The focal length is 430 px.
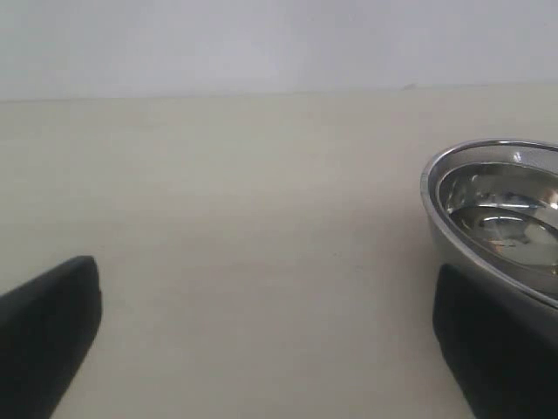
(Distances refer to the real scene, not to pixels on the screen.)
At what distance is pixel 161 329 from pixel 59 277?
227mm

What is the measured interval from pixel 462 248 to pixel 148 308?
22.8 centimetres

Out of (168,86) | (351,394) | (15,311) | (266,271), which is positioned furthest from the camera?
(168,86)

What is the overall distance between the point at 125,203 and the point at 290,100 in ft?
1.073

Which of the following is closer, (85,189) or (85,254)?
(85,254)

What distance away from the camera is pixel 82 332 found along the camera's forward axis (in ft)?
0.326

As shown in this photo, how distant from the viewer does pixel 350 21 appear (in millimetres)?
637

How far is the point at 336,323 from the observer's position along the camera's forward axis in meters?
0.316

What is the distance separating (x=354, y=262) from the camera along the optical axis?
36.9 cm

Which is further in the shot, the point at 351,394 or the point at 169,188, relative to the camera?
the point at 169,188

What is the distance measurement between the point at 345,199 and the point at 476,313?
1.161 feet

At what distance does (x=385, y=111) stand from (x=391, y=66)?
9.9 cm

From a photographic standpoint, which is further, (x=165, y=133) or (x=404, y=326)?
(x=165, y=133)

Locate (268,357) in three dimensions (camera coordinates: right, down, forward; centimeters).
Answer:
(-0.6, 11.3, 29.2)

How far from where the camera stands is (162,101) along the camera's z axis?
0.651m

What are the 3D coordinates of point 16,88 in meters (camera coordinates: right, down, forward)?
(-0.378, -0.147, 0.628)

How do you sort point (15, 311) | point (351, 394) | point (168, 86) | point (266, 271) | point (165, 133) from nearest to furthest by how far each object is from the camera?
1. point (15, 311)
2. point (351, 394)
3. point (266, 271)
4. point (165, 133)
5. point (168, 86)

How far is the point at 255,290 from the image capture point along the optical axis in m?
0.341

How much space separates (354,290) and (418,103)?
0.415 metres

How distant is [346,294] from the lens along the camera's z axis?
33.9 cm

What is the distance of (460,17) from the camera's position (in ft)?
2.157

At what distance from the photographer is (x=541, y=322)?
85 millimetres

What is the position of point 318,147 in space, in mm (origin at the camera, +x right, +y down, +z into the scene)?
(52, -54, 540)
